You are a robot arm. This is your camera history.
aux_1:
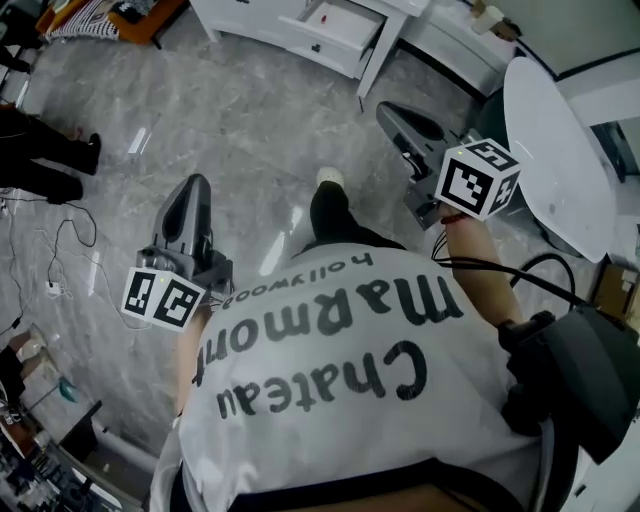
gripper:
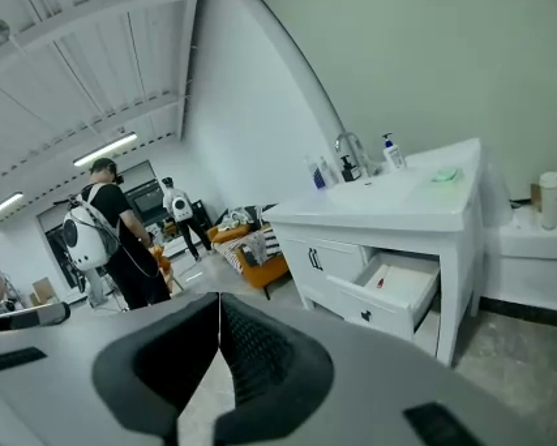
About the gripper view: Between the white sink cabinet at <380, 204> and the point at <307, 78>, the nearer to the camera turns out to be the white sink cabinet at <380, 204>.
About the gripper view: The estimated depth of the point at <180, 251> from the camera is 385.8 cm.
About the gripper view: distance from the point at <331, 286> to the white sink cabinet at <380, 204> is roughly 54.0 cm
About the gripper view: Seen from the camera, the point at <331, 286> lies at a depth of 101.0 cm.
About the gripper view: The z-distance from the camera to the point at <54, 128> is 133.0 cm.
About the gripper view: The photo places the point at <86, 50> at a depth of 80.7 cm.
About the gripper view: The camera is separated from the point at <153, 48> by 133.7 cm.
